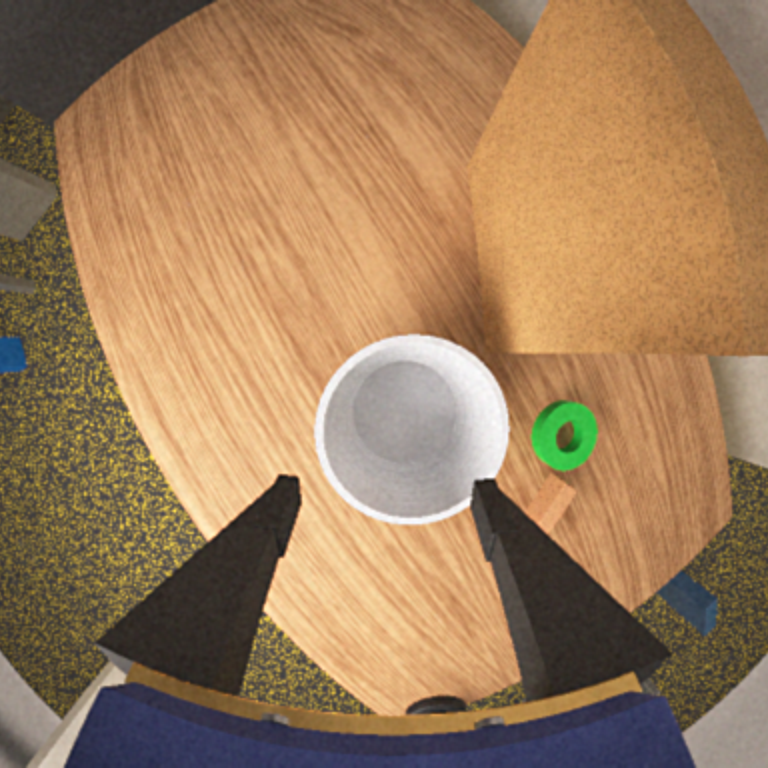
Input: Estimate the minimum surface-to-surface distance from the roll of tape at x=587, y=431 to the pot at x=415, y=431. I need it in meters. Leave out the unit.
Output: 0.07
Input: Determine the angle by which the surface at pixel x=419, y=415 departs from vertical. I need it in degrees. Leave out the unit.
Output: 90
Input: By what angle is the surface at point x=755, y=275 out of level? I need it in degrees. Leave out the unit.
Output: 0
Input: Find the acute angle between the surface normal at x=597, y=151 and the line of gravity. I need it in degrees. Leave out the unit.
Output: 90
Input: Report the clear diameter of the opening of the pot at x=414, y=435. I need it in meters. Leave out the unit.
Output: 0.12
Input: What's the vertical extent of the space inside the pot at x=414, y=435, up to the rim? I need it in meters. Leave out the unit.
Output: 0.09
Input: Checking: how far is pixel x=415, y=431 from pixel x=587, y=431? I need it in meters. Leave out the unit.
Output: 0.17
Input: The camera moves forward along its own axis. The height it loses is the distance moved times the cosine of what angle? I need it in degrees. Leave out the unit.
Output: 5
